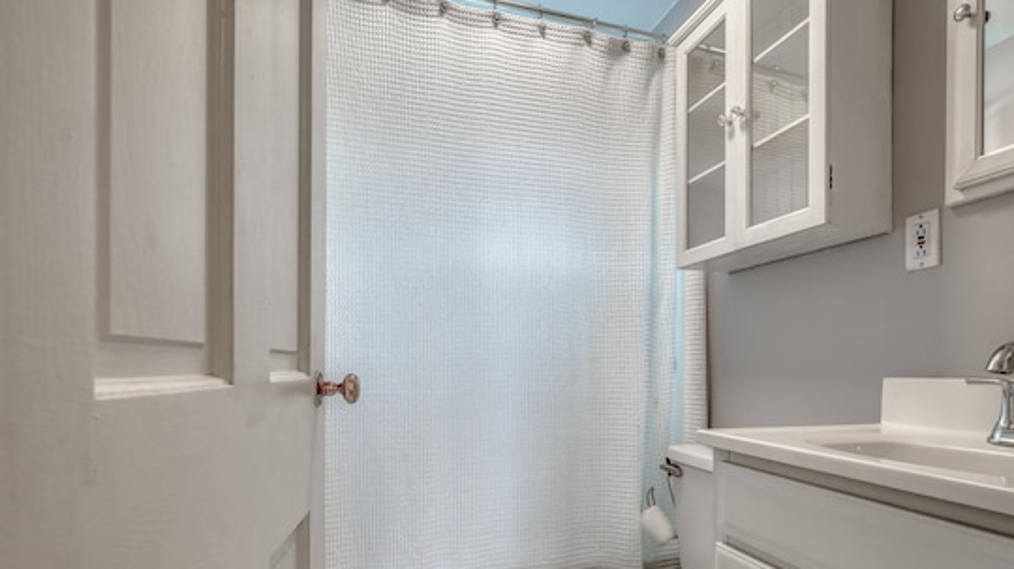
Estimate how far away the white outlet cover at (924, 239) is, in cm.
101.5
